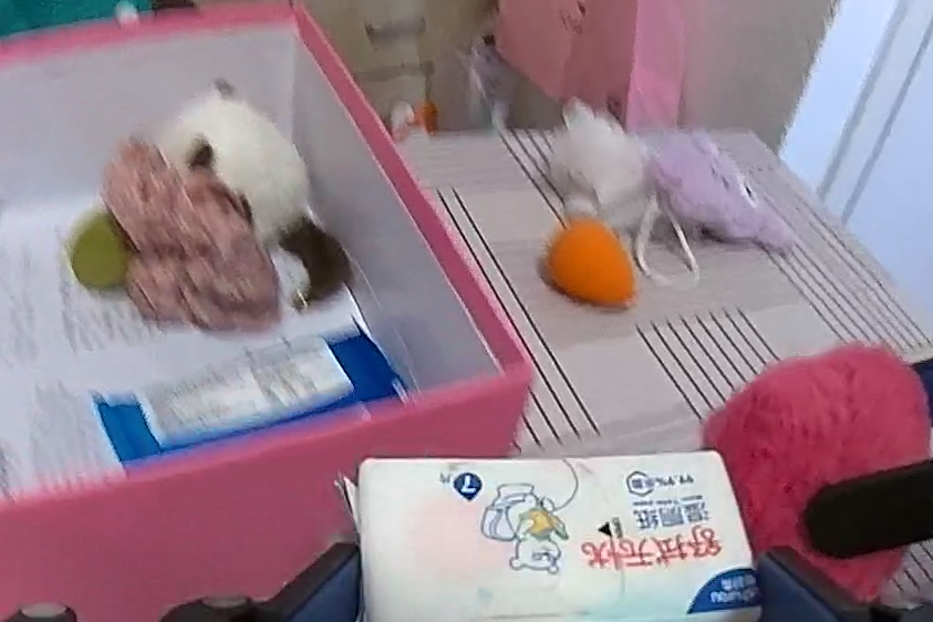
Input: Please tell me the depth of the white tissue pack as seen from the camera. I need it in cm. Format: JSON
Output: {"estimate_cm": 15.2}
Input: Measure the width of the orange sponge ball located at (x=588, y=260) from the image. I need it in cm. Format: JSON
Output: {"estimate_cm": 5.0}
